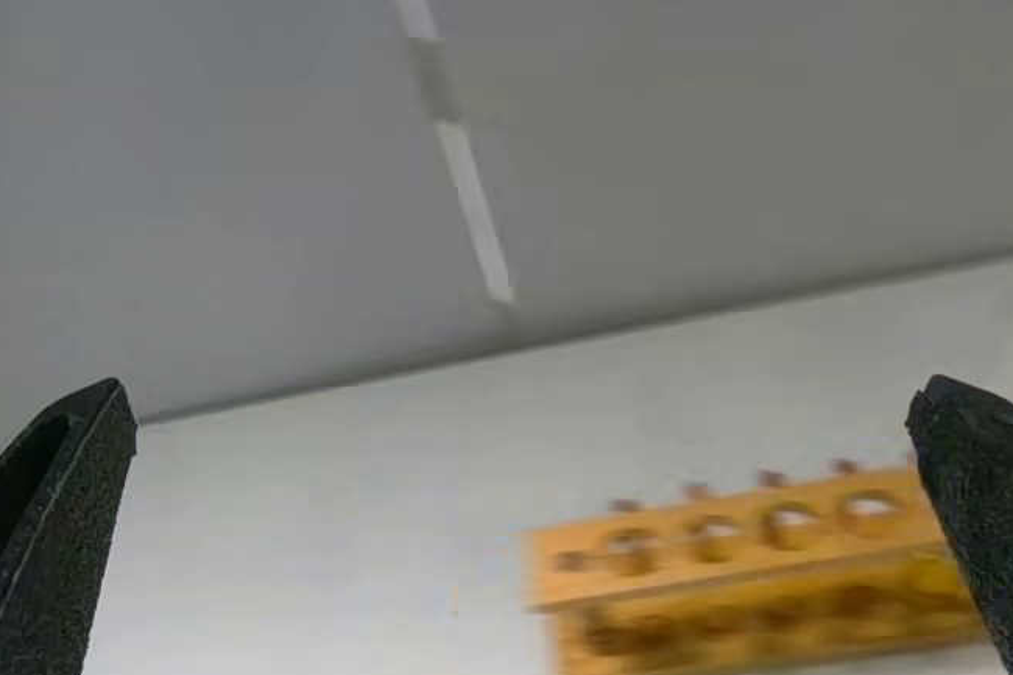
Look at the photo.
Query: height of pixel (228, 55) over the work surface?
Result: 22.1 centimetres.
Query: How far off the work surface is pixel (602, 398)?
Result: 0.0 centimetres.
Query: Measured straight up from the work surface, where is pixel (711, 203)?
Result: 7.3 centimetres.
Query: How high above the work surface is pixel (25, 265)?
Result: 14.0 centimetres.
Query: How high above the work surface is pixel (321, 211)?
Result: 12.4 centimetres.
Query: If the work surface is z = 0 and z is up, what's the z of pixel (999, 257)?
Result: 0.0 centimetres.
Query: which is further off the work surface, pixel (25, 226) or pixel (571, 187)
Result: Pixel (25, 226).
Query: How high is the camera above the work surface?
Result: 42.8 centimetres.
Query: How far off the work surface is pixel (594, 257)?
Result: 5.2 centimetres.
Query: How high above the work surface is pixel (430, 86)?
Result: 17.9 centimetres.
